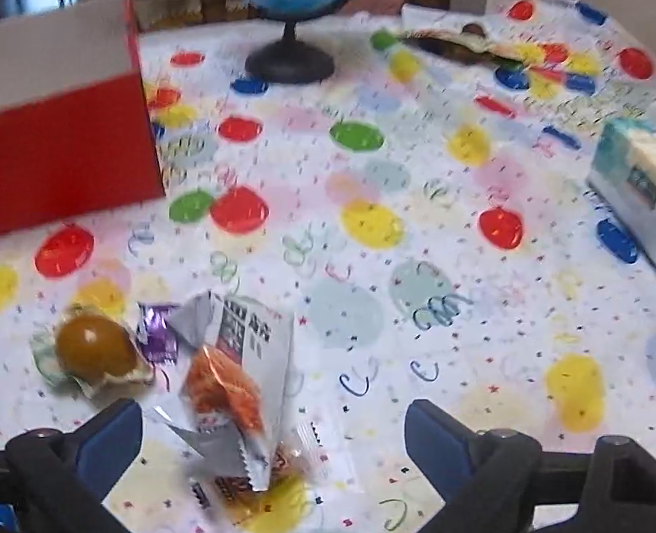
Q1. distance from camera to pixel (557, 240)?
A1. 35.9 cm

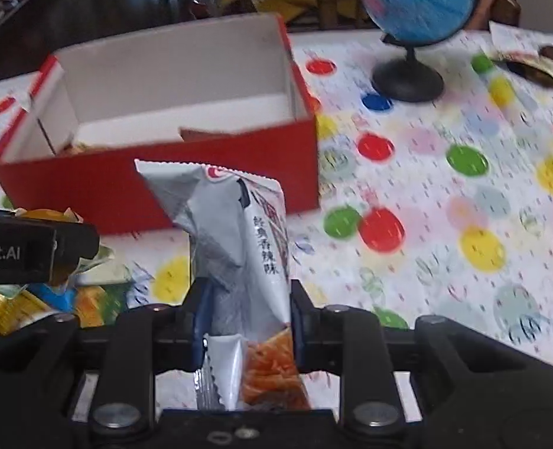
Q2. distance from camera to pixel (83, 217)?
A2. 37.5 cm

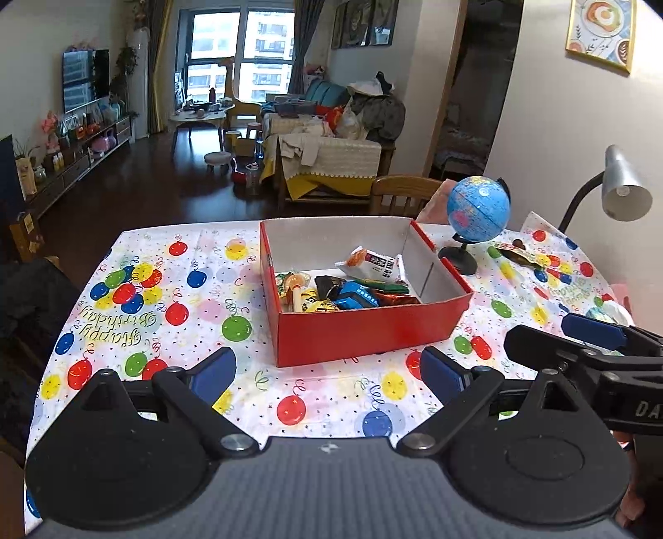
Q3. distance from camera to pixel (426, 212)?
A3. 106.2 cm

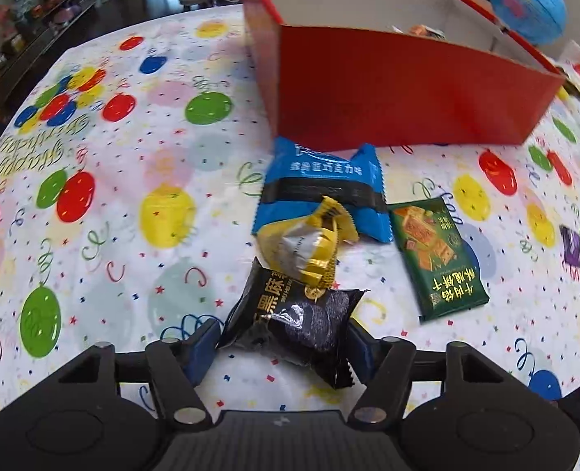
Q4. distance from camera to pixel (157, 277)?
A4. 17.9 cm

